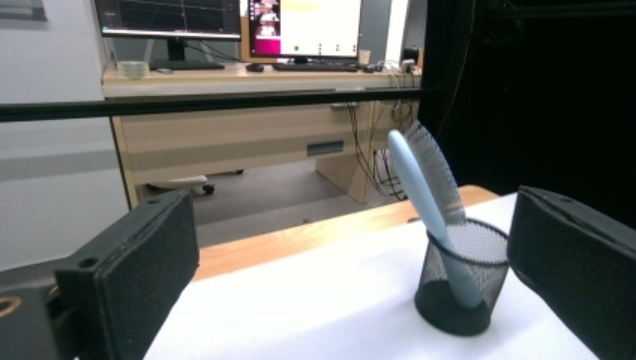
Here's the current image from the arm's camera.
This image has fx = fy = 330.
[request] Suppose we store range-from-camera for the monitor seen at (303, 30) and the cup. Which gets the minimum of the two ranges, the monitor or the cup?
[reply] The cup.
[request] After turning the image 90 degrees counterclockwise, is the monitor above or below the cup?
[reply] Below.
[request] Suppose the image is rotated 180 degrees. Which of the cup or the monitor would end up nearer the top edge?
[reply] The cup.
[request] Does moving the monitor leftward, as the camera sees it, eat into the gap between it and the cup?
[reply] No.
